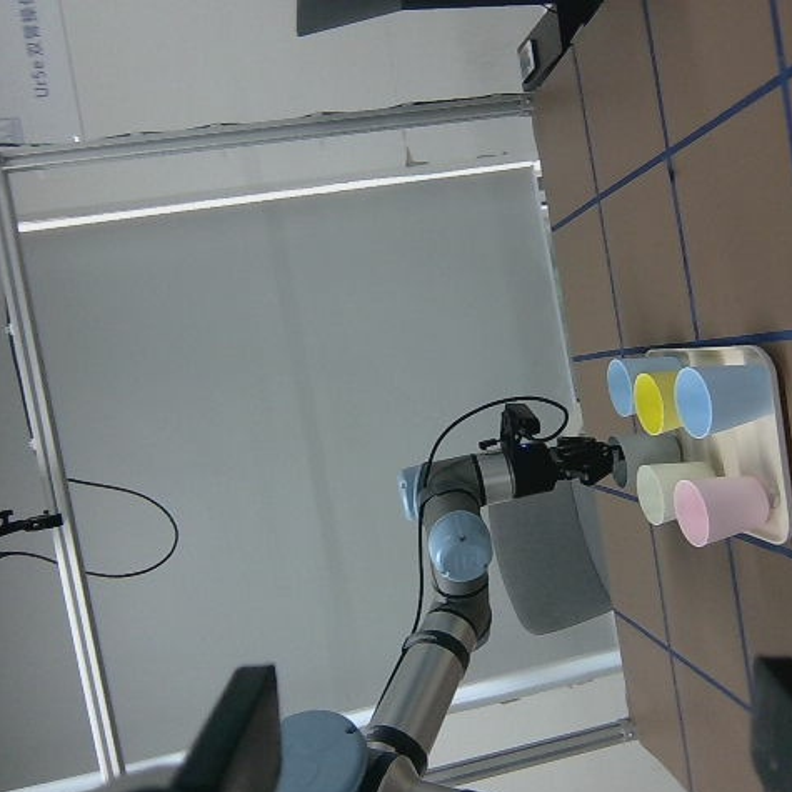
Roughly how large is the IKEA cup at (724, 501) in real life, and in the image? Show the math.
Real span ~ 10.0 cm
Endpoints: (676, 518), (763, 489)
Span in pixels = sqrt((763 - 676)**2 + (518 - 489)**2) = 92 px
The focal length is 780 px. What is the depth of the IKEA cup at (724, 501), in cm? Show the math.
Distance = focal length * real span / span in pixels = 780 * 10.0 / 92 = 84.8 cm
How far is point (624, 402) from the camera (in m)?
1.02
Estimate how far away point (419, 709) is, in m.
0.85
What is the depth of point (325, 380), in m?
2.52
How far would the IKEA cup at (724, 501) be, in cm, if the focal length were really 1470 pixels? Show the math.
Distance = focal length * real span / span in pixels = 1470 * 10.0 / 92 = 159.8 cm
